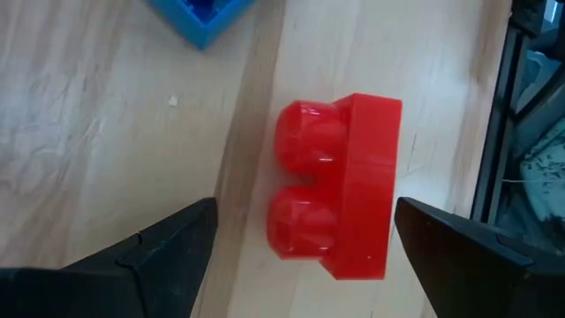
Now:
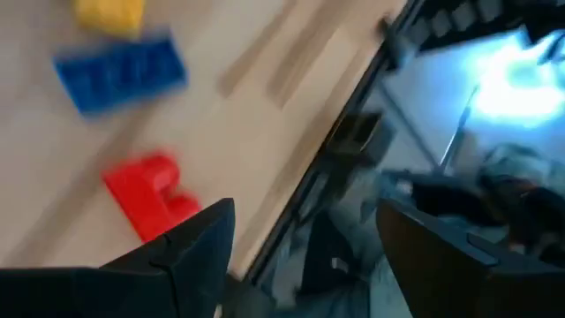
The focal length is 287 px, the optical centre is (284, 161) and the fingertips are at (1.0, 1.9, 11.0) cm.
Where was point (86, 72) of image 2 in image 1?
out of view
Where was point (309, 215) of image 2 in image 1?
[527, 104]
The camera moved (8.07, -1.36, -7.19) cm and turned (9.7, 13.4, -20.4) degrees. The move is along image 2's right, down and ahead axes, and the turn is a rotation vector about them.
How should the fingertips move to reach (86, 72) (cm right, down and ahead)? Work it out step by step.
In image 1: out of view, so can't triangulate
Estimated depth ≈ 15.5 cm
Right of the camera ≈ -10.9 cm
Down from the camera ≈ -4.9 cm
Offset = (right, down, depth) - fingertips = (-10.9, -4.9, 15.5) - (1.0, 1.9, 11.0) = (-11.9, -6.8, 4.5) cm
Between the fingers? no
